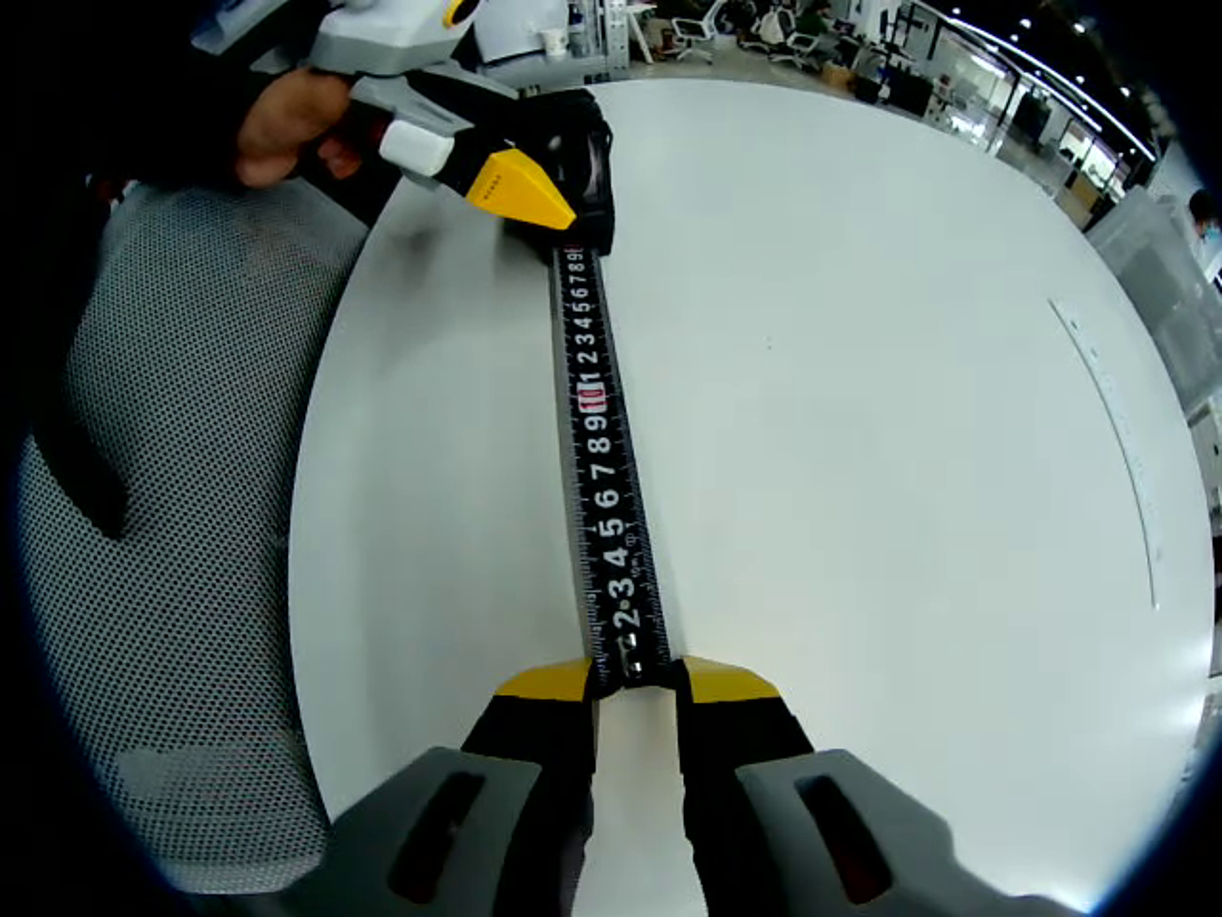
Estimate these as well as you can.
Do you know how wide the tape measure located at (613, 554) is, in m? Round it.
0.02 metres
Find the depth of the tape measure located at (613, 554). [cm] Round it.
12 centimetres
